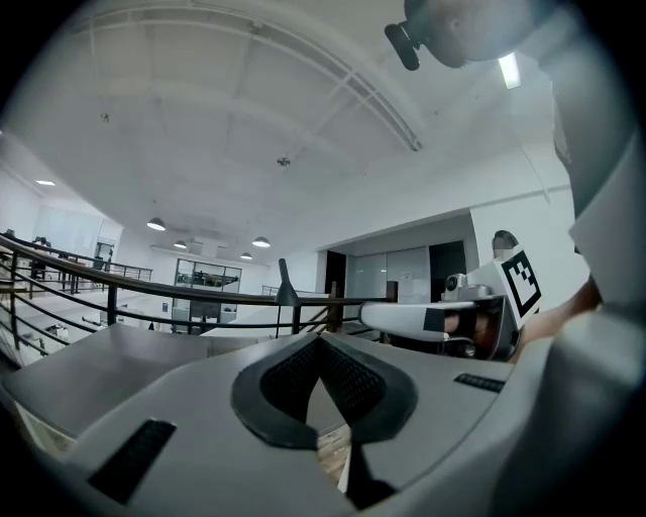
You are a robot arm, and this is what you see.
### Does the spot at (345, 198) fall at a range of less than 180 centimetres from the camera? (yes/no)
no

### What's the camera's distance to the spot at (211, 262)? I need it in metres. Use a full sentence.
The spot at (211, 262) lies at roughly 6.083 metres from the camera.

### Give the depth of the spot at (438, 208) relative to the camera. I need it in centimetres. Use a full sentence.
The camera is separated from the spot at (438, 208) by 179.7 centimetres.

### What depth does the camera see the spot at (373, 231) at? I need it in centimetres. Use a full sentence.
The camera sees the spot at (373, 231) at a depth of 269.2 centimetres.

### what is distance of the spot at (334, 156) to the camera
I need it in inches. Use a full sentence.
From the viewpoint of this photo, the spot at (334, 156) is 99.9 inches away.

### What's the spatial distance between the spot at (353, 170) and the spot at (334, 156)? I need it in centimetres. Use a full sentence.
Taking depth into account, the spot at (353, 170) and the spot at (334, 156) are 53.1 centimetres apart.

